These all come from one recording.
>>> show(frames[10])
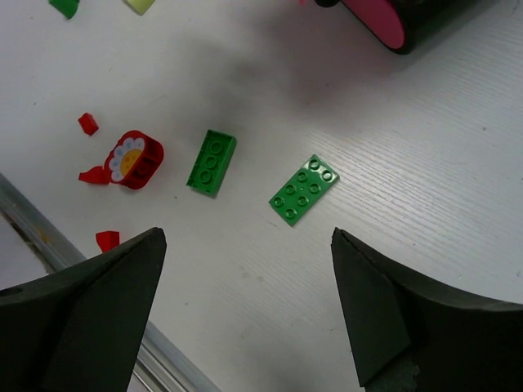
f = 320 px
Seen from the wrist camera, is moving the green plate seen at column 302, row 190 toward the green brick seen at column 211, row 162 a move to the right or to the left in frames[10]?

Left.

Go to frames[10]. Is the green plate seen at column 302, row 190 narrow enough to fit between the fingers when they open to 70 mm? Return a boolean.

True

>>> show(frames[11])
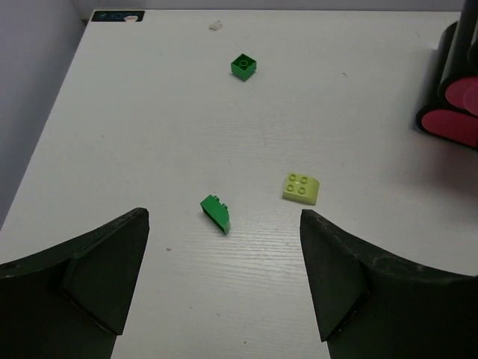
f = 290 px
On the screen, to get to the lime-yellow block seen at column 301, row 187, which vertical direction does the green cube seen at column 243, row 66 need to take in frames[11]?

Down.

